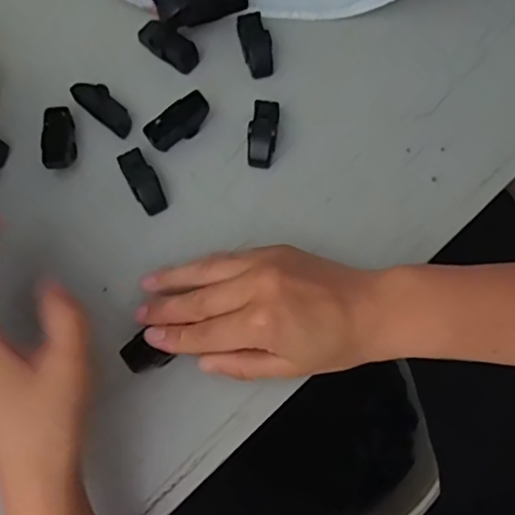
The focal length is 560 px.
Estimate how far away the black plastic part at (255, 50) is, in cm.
39.1
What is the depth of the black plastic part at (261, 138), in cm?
37.6
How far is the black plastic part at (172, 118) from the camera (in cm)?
38.2
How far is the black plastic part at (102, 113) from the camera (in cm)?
38.7
